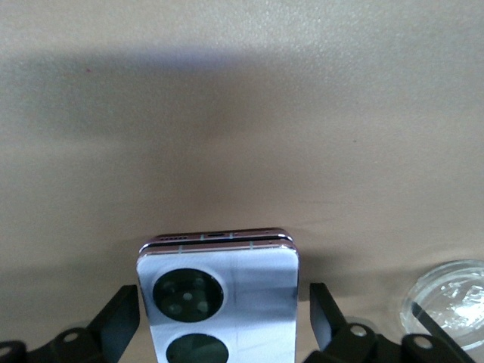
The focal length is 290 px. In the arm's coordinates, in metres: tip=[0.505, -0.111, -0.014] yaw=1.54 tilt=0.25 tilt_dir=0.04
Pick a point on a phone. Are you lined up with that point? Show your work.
Phone: pixel (218, 290)
Where the gripper would land: (224, 289)
Error right in the image ≈ -0.001 m
Error up in the image ≈ 0.015 m
Image right, in the arm's axes = (cos(yaw), sin(yaw)) = (cos(1.54), sin(1.54)) = (0.031, 1.000)
Image up, in the arm's axes = (-sin(yaw), cos(yaw)) = (-1.000, 0.031)
Move = error right × image right + error up × image up = -0.001 × (0.031, 1.000) + 0.015 × (-1.000, 0.031) = (-0.015, -0.001) m
Target = tip + move = (0.505, -0.111) + (-0.015, -0.001) = (0.490, -0.112) m
Length of the move = √((-0.015)² + (-0.001)²) = 0.015 m
Lined up (within 0.02 m)? 0.015 < 0.02, so yes
